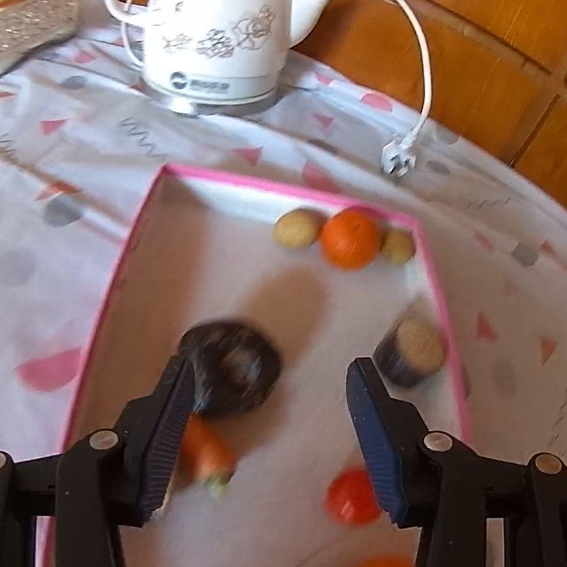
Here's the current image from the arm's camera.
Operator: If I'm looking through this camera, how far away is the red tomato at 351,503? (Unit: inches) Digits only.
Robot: 5.6
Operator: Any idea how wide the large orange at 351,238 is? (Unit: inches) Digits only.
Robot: 1.5
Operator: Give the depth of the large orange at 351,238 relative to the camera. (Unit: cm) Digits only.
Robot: 23.9
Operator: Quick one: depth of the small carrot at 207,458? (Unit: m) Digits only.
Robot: 0.144
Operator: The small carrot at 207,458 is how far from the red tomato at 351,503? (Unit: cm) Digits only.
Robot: 6.6
